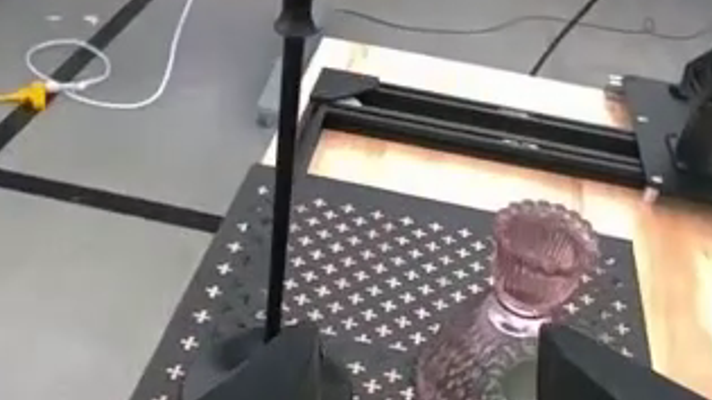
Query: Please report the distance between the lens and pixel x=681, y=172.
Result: Approx. 68 cm
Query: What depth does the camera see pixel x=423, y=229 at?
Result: Approx. 39 cm
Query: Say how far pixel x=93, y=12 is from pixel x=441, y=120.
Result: Approx. 229 cm
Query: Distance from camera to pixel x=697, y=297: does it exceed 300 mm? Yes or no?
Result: Yes
